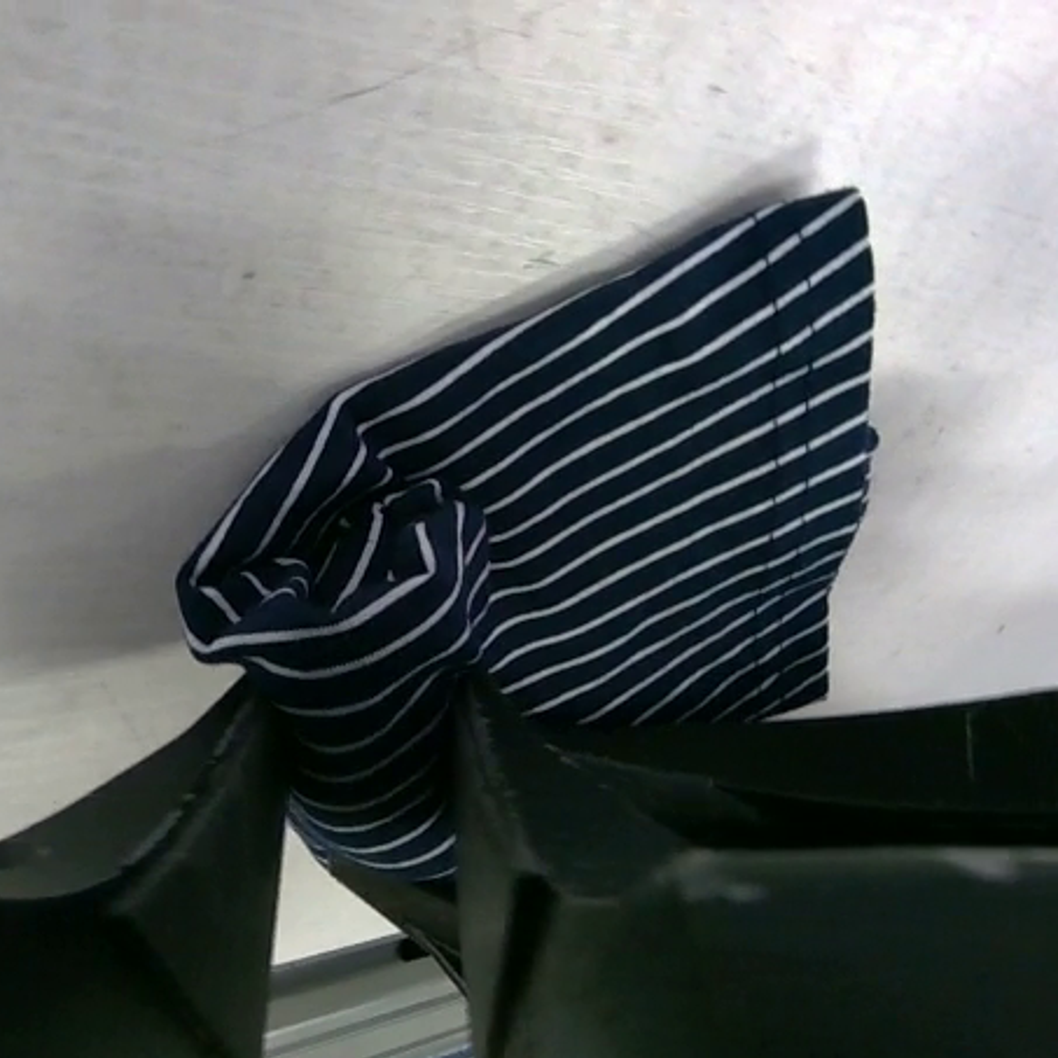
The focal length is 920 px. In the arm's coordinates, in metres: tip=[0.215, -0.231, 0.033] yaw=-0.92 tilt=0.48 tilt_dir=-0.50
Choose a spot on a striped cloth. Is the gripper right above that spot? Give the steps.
Striped cloth: at (594, 503)
Where the gripper would land: (375, 676)
Offset right in the image: about 0.051 m
Offset up in the image: about 0.010 m
Image right, in the arm's axes = (cos(yaw), sin(yaw)) = (cos(-0.92), sin(-0.92)) = (0.606, -0.796)
Image up, in the arm's axes = (-sin(yaw), cos(yaw)) = (0.796, 0.606)
Move = offset right * image right + offset up * image up = 0.051 * (0.606, -0.796) + 0.010 * (0.796, 0.606) = (0.039, -0.035) m
Goal = tip + move = (0.215, -0.231) + (0.039, -0.035) = (0.254, -0.266) m
Distance to move = sqrt(0.039^2 + (-0.035)^2) = 0.052 m
Lined up (within 0.02 m)? 0.052 >= 0.02, so no
